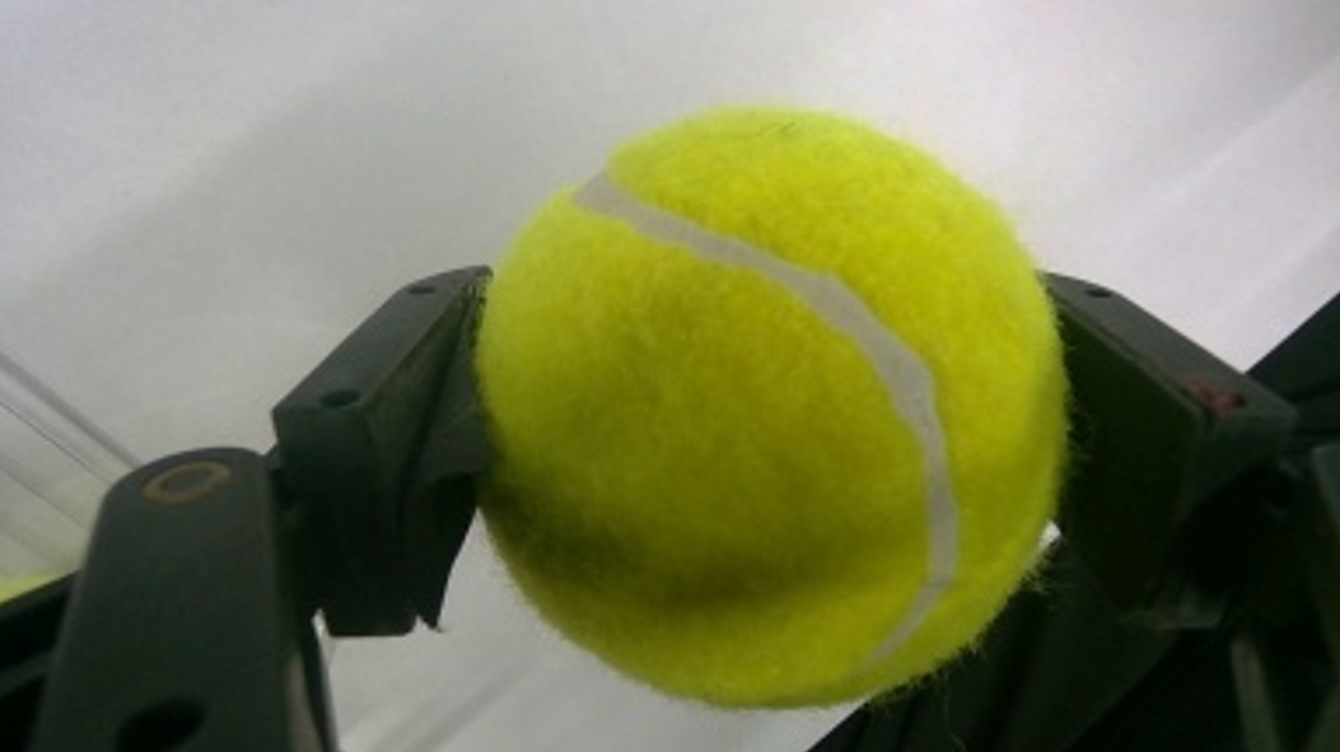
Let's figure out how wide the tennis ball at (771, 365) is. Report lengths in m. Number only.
0.06
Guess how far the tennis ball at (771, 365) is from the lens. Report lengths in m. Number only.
0.07
